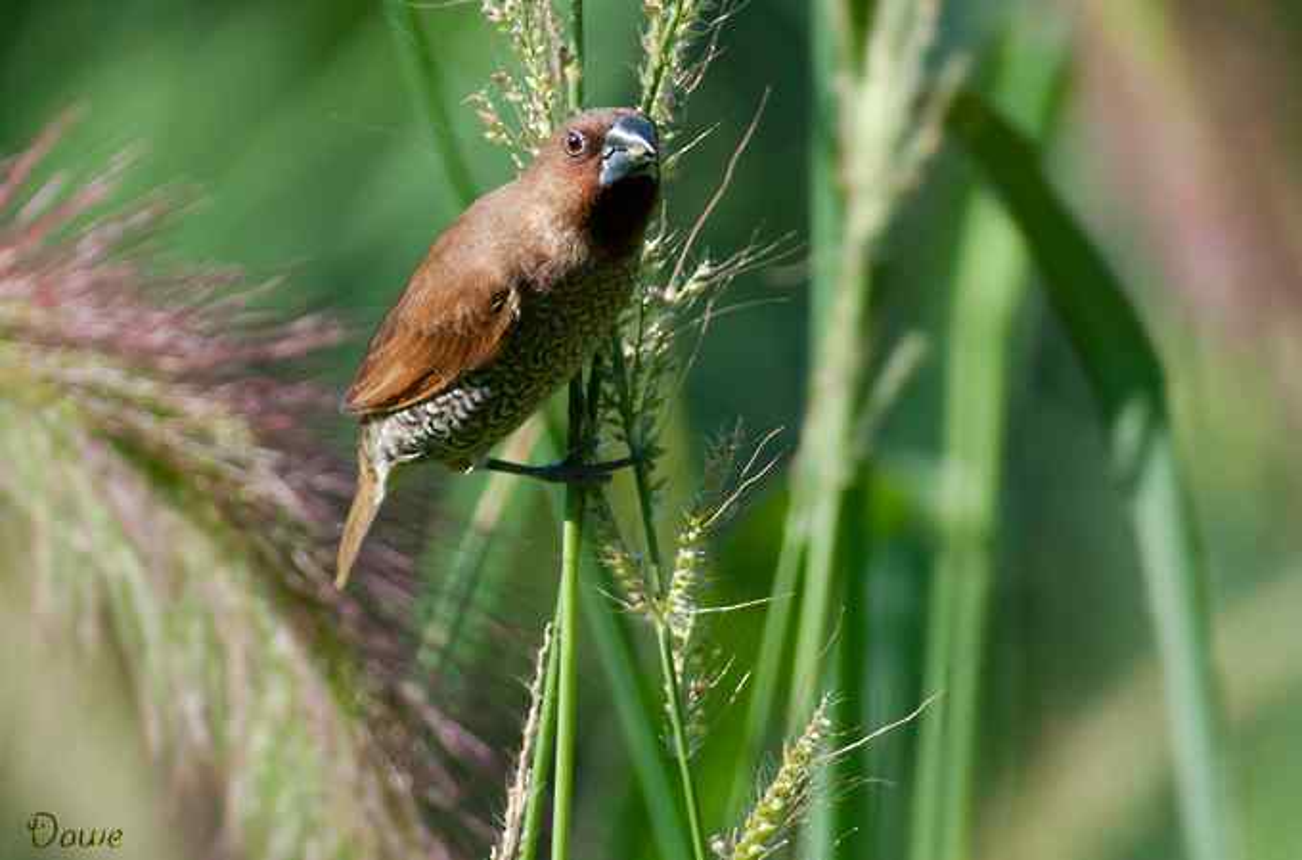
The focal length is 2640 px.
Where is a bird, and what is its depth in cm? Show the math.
Position in the image: (504, 311)
Edge pixels: (336, 583), (646, 119)
Size in the image = sqrt((646 - 336)^2 + (583 - 119)^2) = 558 px
Physical size ≈ 10.3 cm
Distance from the camera = focal length * physical size / size in the image = 2640 * 10.3 / 558 = 48.7 cm
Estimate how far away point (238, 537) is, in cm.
43.2
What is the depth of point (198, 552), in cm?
42.9
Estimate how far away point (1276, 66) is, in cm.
55.0
